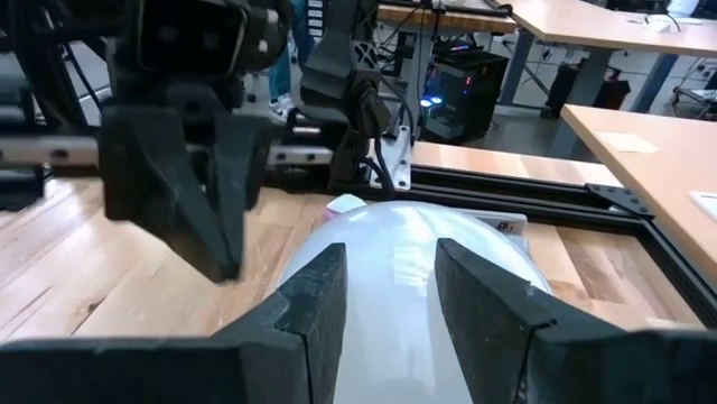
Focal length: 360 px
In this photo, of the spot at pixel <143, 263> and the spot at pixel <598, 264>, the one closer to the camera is the spot at pixel <143, 263>.
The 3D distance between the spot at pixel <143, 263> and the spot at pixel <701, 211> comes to 67.9 centimetres.
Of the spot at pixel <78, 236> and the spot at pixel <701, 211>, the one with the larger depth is the spot at pixel <701, 211>.
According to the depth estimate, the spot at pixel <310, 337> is 6.1 centimetres from the camera.
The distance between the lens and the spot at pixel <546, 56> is 261.3 centimetres.
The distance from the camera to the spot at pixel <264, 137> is 17.9 centimetres.
